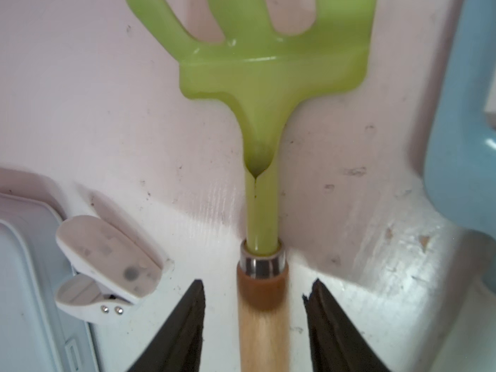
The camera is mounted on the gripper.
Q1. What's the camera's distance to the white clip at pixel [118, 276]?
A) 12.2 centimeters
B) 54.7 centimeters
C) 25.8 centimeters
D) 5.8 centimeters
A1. A)

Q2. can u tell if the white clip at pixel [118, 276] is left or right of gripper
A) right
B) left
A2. B)

